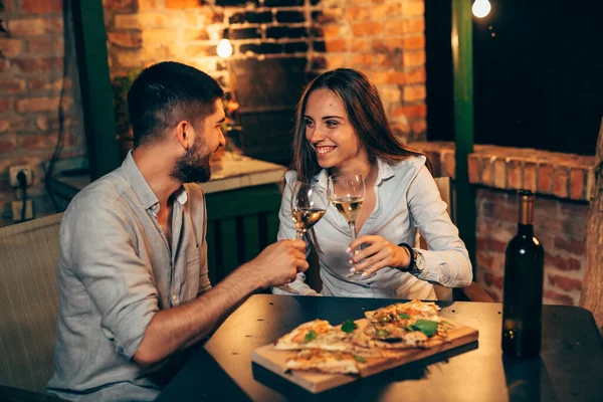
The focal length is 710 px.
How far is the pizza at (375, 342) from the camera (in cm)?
152.8
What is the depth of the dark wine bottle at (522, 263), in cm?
148.4
